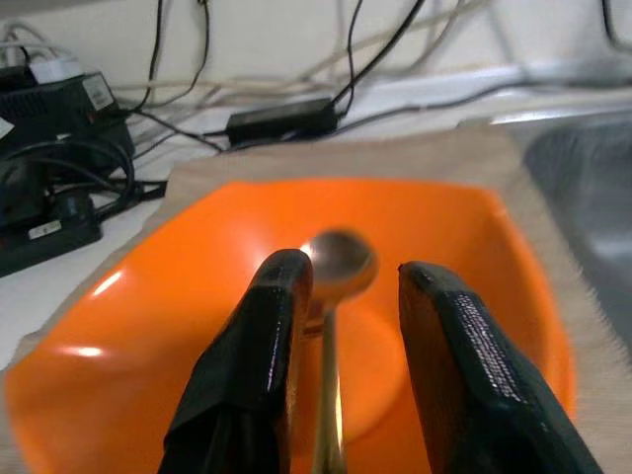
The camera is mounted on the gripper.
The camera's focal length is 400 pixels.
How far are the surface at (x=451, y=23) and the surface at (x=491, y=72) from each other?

about 7.9 cm

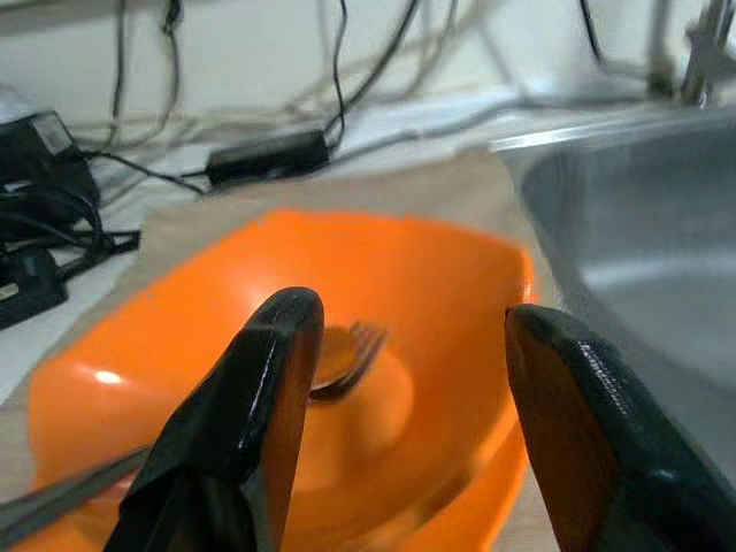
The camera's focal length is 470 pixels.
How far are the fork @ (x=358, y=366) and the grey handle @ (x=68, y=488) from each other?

about 12.7 cm

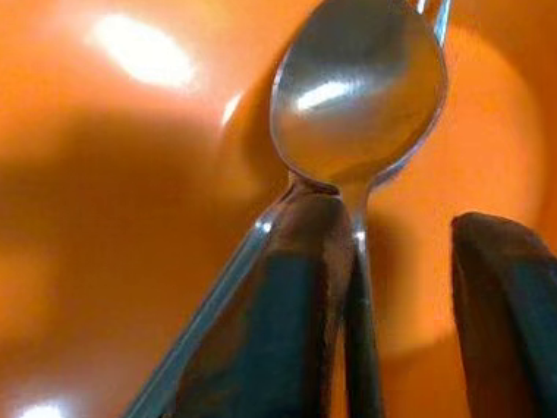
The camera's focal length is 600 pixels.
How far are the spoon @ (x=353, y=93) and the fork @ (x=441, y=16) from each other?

about 2.9 cm

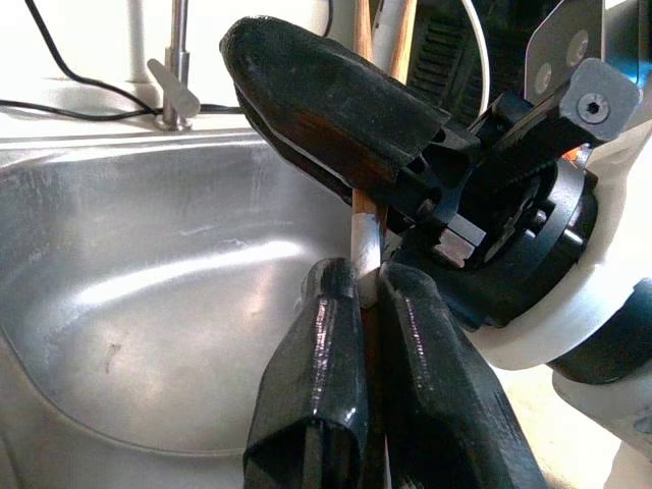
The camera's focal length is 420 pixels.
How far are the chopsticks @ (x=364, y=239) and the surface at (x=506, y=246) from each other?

about 3.5 cm

